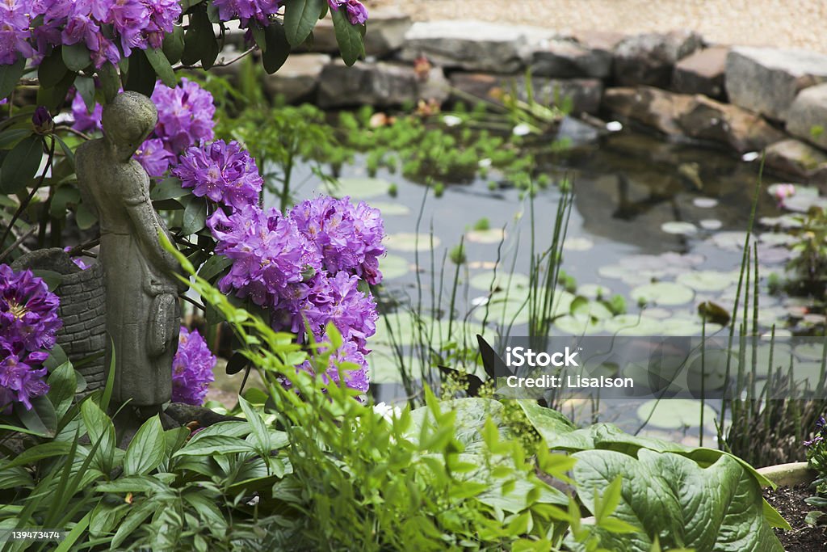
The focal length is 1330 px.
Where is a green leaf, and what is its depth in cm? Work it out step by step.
Pixel: (214, 446)
Edges: (173, 454), (250, 444)
Size in the image = √((250 − 173)² + (454 − 444)²) = 78 px
Actual size ≈ 10.7 cm
Distance from the camera = focal length × actual size ÷ size in the image = 1330 × 10.7 ÷ 78 = 182.4 cm
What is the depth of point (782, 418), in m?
2.63
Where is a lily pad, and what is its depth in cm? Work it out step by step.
Pixel: (674, 413)
Edges: (638, 412), (717, 415)
Size in the image = √((717 − 638)² + (415 − 412)²) = 79 px
Actual size ≈ 18.6 cm
Distance from the camera = focal length × actual size ÷ size in the image = 1330 × 18.6 ÷ 79 = 313.1 cm
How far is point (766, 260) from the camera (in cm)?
410.1
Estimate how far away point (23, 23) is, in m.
1.90
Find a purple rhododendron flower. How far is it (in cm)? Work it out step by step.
Pixel: (343, 234)
Edges: (303, 202), (381, 273)
Size in the image = √((381 − 303)² + (273 − 202)²) = 105 px
Actual size ≈ 16.0 cm
Distance from the camera = focal length × actual size ÷ size in the image = 1330 × 16.0 ÷ 105 = 202.7 cm
